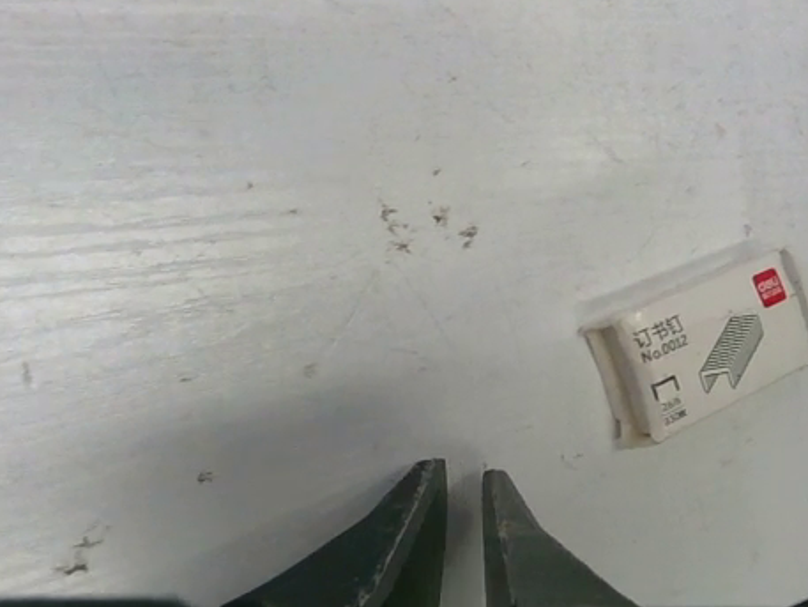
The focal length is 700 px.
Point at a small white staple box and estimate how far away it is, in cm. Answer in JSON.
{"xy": [706, 333], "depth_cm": 16.1}
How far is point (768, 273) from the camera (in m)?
0.169
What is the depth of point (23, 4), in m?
0.121
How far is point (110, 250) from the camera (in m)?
0.127
